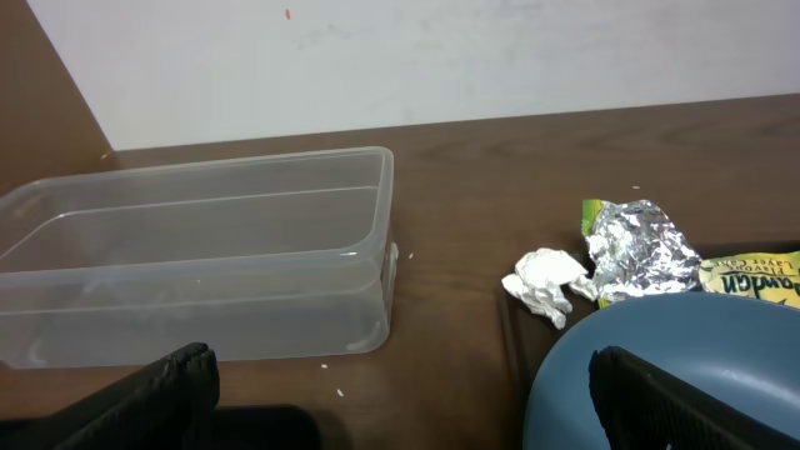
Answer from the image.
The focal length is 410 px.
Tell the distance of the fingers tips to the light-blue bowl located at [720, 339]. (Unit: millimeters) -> 218 mm
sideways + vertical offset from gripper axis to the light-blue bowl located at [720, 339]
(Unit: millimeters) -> 175 mm right / 81 mm down
